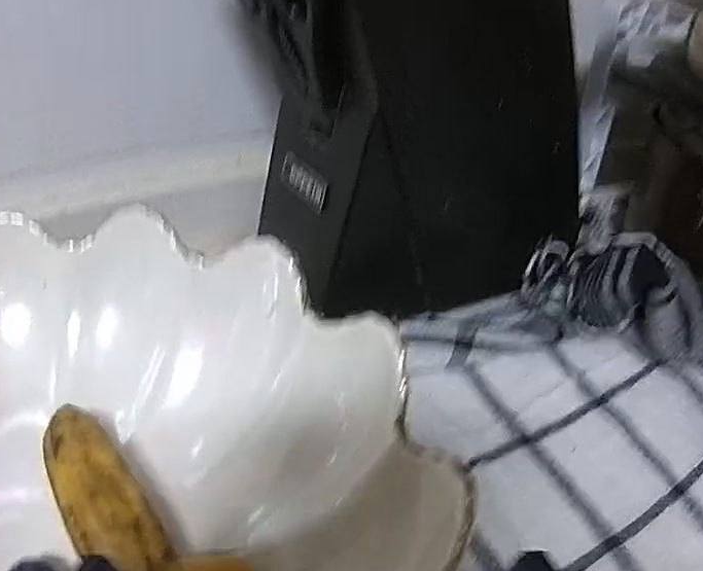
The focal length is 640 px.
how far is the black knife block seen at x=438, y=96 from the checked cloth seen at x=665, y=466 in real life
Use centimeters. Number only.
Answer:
18.9
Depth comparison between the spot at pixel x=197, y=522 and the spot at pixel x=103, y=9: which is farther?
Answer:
spot at pixel x=103, y=9
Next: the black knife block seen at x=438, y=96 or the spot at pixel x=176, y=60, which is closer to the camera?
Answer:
black knife block seen at x=438, y=96
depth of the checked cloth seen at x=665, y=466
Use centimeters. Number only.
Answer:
25.6
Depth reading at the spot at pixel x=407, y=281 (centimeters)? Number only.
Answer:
30.1
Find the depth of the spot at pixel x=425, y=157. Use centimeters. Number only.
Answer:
26.7
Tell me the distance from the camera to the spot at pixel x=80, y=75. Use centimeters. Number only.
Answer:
29.6
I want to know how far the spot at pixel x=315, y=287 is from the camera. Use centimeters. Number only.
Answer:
29.2
